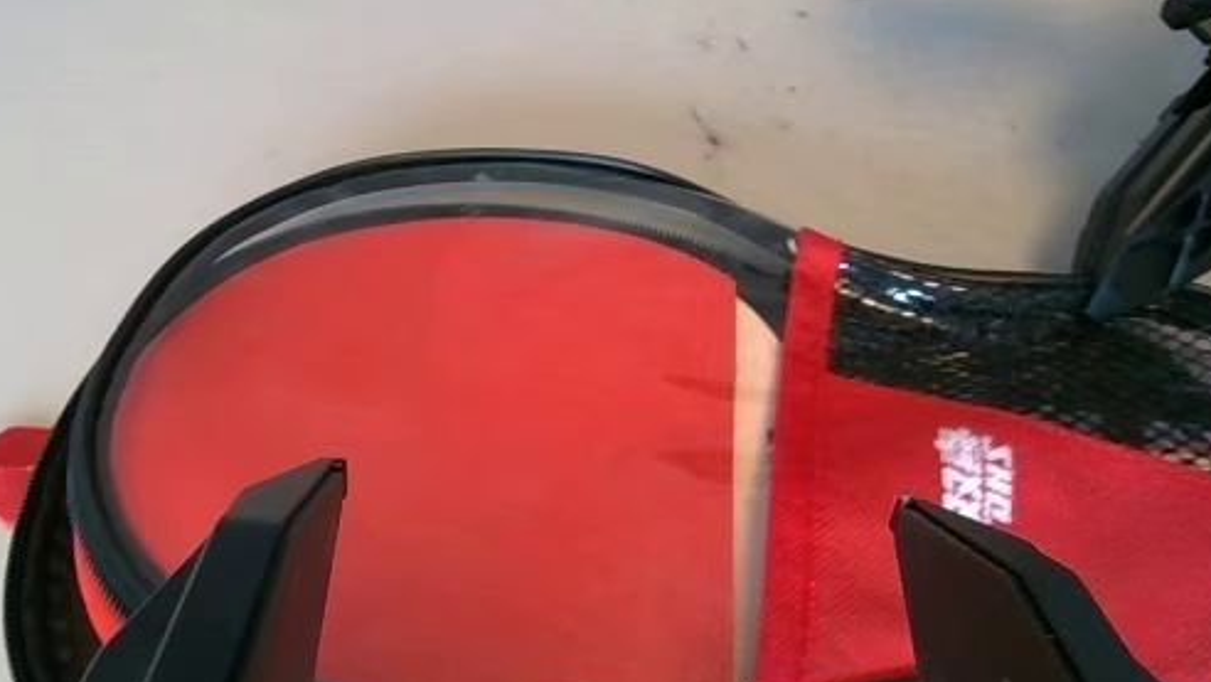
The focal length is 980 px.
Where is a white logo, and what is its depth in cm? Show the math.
Position in the image: (978, 466)
Opposite edges: (941, 476), (1012, 476)
Span in the image = 1012 - 941 = 71 px
Physical span ≈ 1.5 cm
Depth = focal length · physical span / span in the image = 980 · 1.5 / 71 = 20.7 cm
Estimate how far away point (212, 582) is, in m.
0.094
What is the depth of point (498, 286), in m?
0.230
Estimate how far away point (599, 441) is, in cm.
21.2
